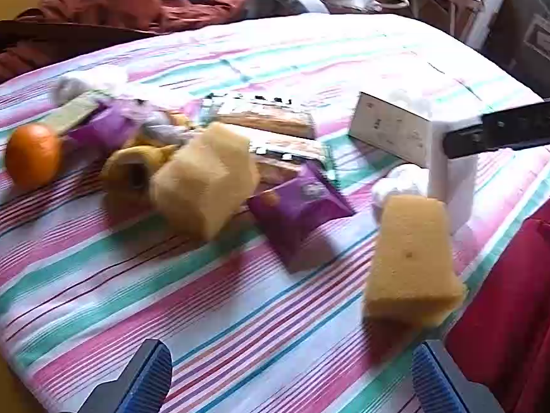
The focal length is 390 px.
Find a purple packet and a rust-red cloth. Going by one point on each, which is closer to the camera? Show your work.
Purple packet: pixel (288, 210), depth ≈ 25.9 cm
Rust-red cloth: pixel (87, 16), depth ≈ 45.6 cm
Compare the depths: 25.9 < 45.6
Closer: purple packet
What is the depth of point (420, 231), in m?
0.232
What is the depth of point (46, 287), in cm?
20.9
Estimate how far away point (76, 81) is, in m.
0.299
